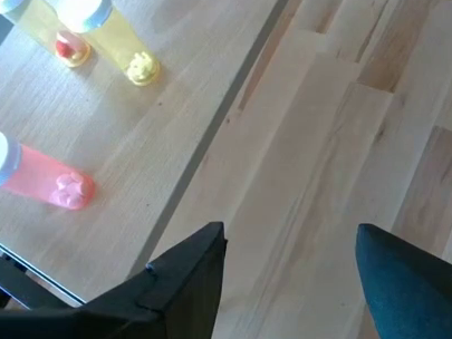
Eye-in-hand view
| the pink bottle near (0, 164) range from camera (centimetres) | 16 |
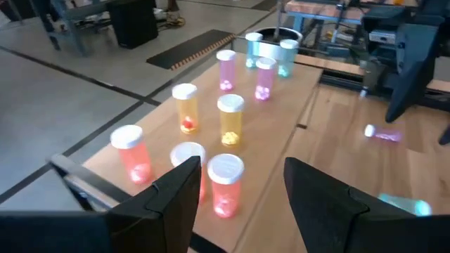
| the yellow bottle near (183, 91) range from camera (centimetres) | 27 |
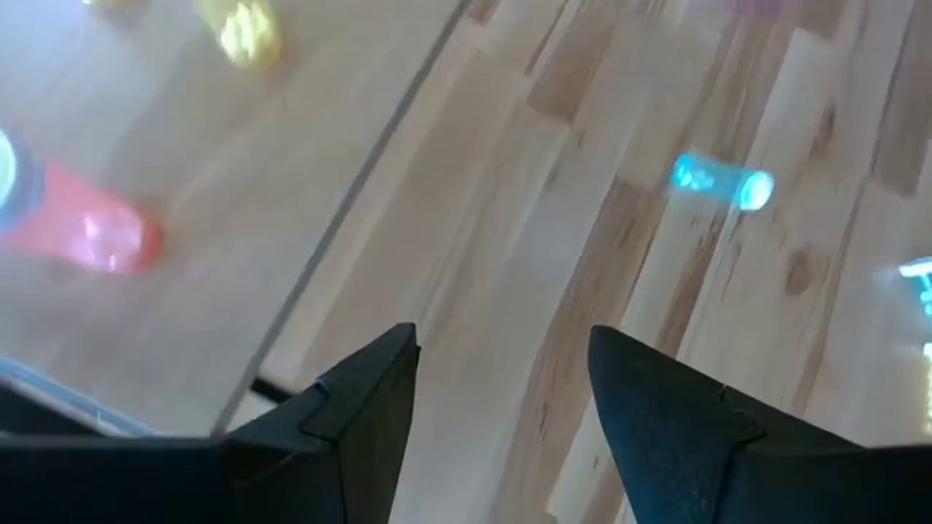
| the pink bottle near (69, 223) range from camera (centimetres) | 12 |
